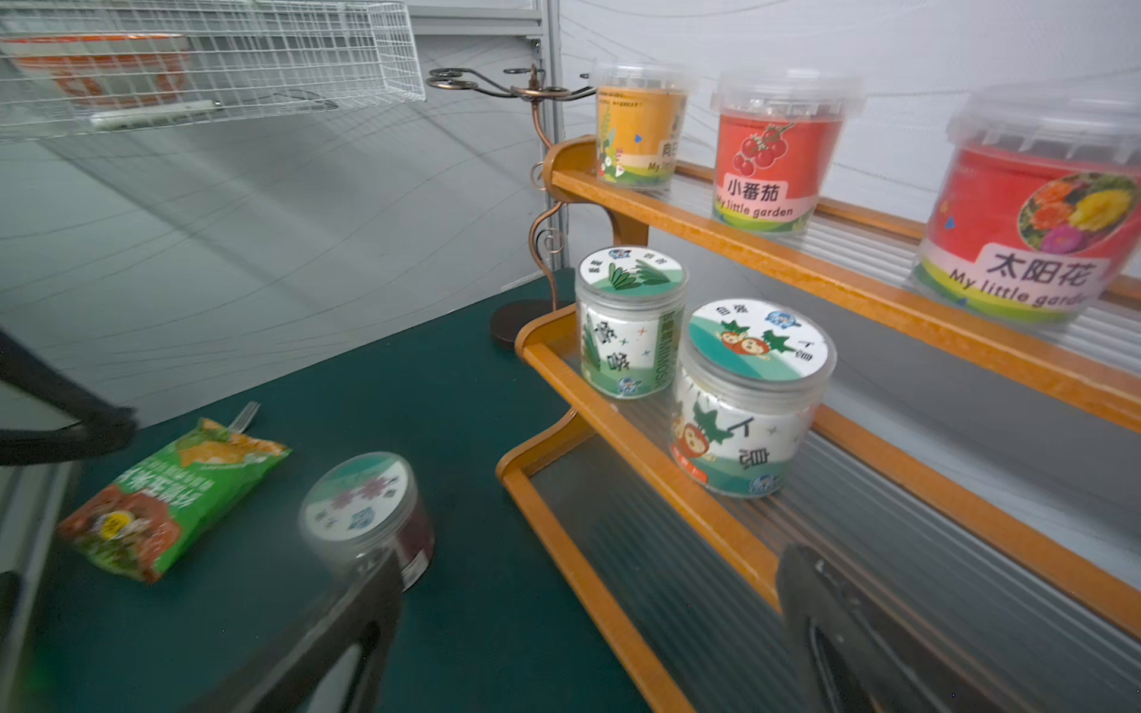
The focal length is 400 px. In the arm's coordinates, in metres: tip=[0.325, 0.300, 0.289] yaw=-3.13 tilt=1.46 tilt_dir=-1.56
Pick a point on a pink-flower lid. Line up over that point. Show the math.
Pink-flower lid: at (364, 505)
Going straight down, the gripper lands: below the picture
Gap right in the picture ≈ -0.175 m
Gap up in the picture ≈ 0.150 m
Picture right, in the arm's axes = (cos(yaw), sin(yaw)) = (cos(-3.13), sin(-3.13)) = (-1.000, -0.012)
Picture up, in the arm's axes = (-sin(yaw), cos(yaw)) = (0.012, -1.000)
Move = gap right · picture right + gap up · picture up = -0.175 · (-1.000, -0.012) + 0.150 · (0.012, -1.000) = (0.177, -0.148) m
New position = tip + move = (0.325, 0.300) + (0.177, -0.148) = (0.502, 0.152) m
Length of the move = √(0.177² + (-0.148)²) = 0.231 m
Lined up before the move (within 0.02 m)? 0.231 ≥ 0.02, so no
